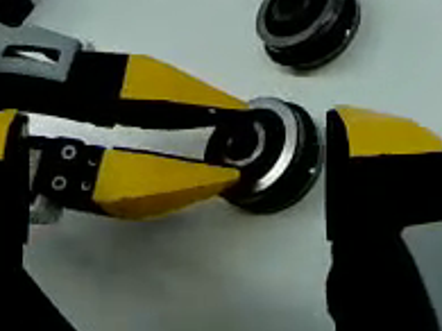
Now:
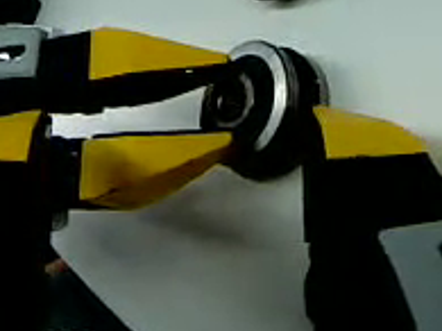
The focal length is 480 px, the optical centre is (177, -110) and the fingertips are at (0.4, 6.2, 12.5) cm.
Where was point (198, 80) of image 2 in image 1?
[215, 120]
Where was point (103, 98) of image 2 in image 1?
[121, 116]
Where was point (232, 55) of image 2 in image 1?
[250, 105]
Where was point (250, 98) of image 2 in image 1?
[261, 145]
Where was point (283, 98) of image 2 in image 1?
[291, 152]
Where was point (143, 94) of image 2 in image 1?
[160, 120]
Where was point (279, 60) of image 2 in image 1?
[293, 118]
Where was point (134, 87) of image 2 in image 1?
[157, 113]
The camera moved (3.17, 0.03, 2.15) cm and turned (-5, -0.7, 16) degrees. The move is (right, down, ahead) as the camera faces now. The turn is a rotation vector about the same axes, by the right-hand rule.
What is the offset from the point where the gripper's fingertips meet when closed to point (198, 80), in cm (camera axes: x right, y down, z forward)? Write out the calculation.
Same point in image 1: (215, 120)
Lens distortion: too large to triangulate
Depth by eye ≈ 14.7 cm
Right of the camera ≈ 0.7 cm
Down from the camera ≈ 6.2 cm
Offset = (right, down, depth) − fingertips = (0.7, 6.2, 14.7) − (0.4, 6.2, 12.5) = (0.3, 0.0, 2.2) cm
Between the fingers? no
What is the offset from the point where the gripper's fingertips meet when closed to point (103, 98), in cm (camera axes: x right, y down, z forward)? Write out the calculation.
Same point in image 1: (121, 116)
Lens distortion: too large to triangulate
Depth by eye ≈ 15.2 cm
Right of the camera ≈ -2.5 cm
Down from the camera ≈ 7.1 cm
Offset = (right, down, depth) − fingertips = (-2.5, 7.1, 15.2) − (0.4, 6.2, 12.5) = (-2.9, 0.9, 2.7) cm
Between the fingers? no
